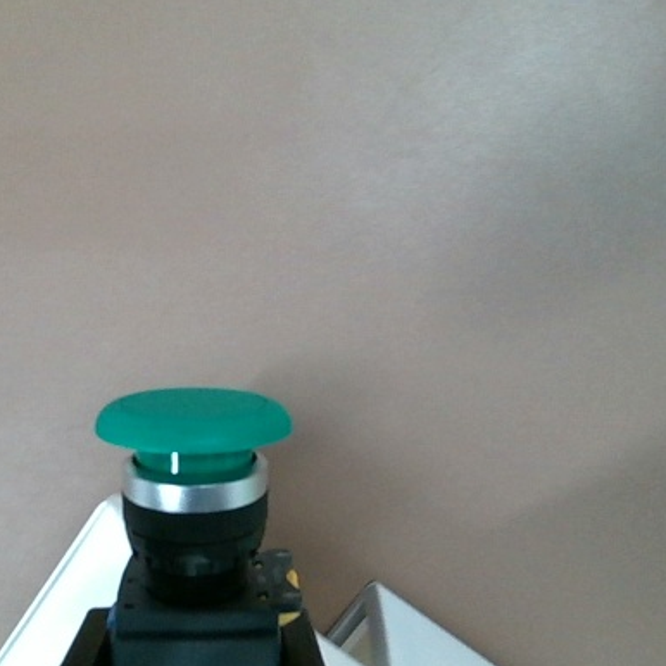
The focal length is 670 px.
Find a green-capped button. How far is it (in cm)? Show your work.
Position in the image: (190, 435)
Edges: (99, 435), (287, 435)
Size in the image = 287 − 99 = 188 px
Physical size ≈ 3.7 cm
Distance = focal length × physical size ÷ size in the image = 670 × 3.7 ÷ 188 = 13.2 cm
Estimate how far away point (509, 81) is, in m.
0.334
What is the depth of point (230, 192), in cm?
36.3
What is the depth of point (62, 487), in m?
0.408
